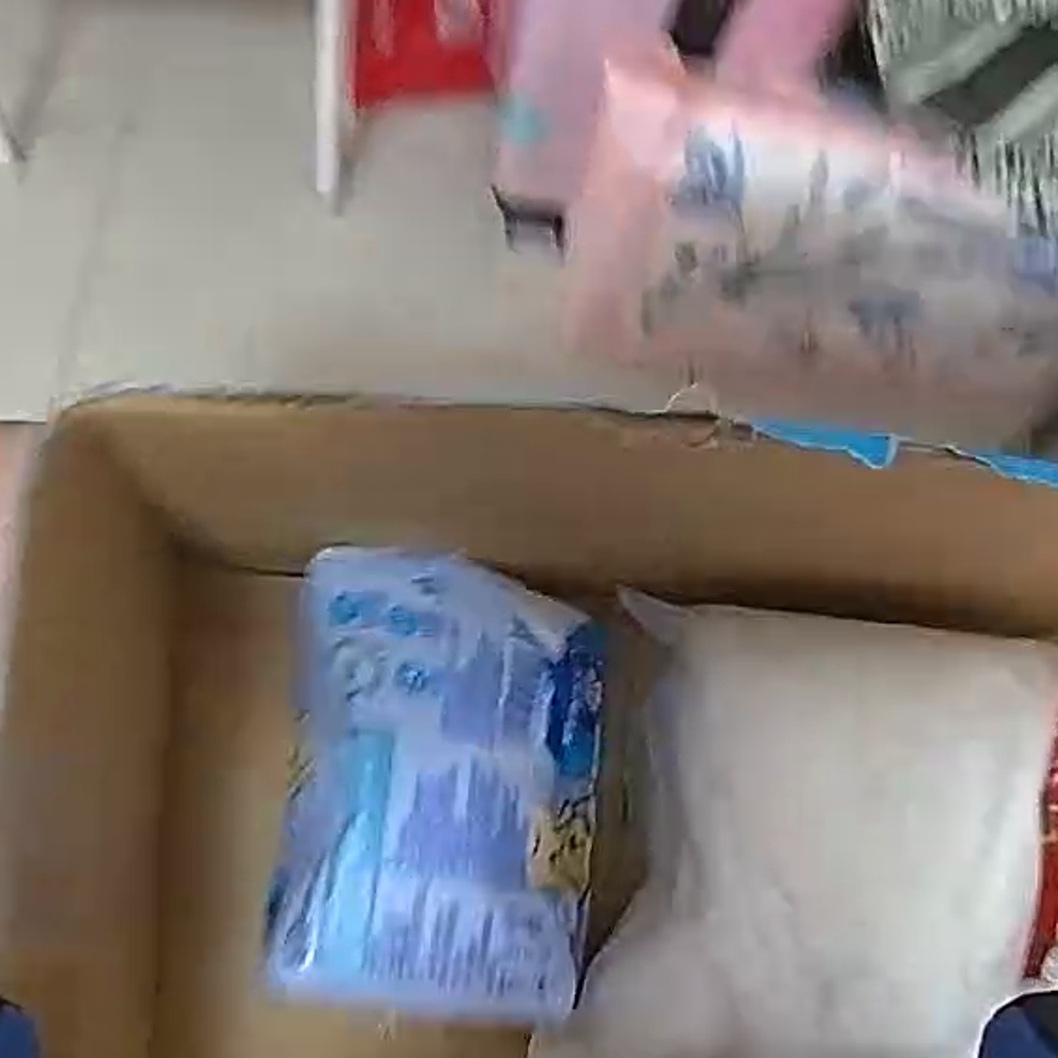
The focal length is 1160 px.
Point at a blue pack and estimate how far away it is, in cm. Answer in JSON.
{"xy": [433, 789], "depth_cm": 22.8}
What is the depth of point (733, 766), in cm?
23.1
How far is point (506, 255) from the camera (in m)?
1.058
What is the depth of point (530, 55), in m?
0.763
